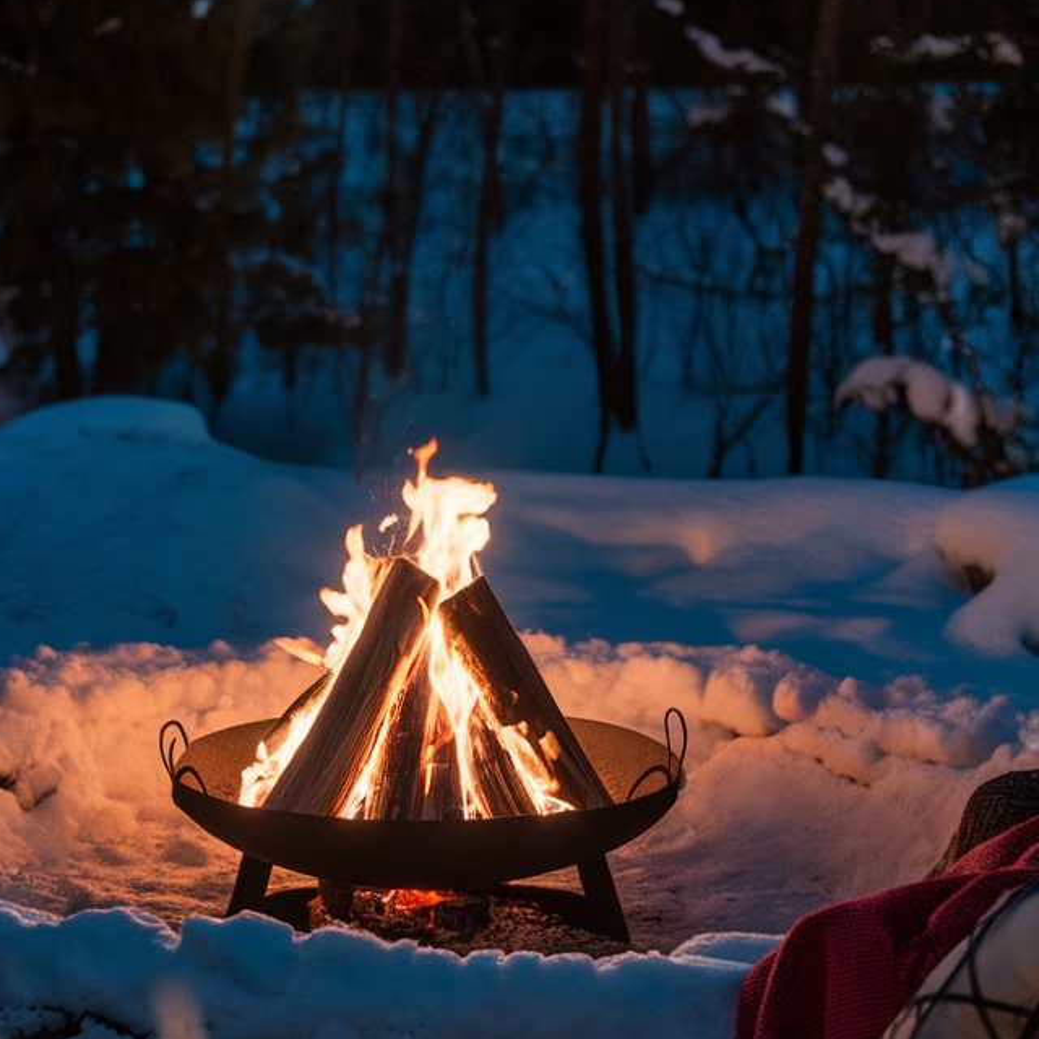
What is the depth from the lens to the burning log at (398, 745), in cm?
434.4
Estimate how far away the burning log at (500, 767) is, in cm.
437.1
